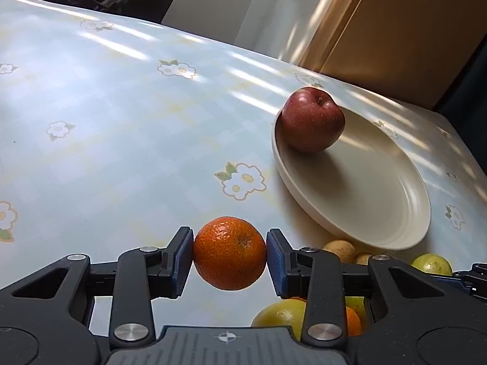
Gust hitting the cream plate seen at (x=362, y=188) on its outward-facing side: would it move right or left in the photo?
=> Left
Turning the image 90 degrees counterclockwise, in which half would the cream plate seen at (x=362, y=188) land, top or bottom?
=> Top
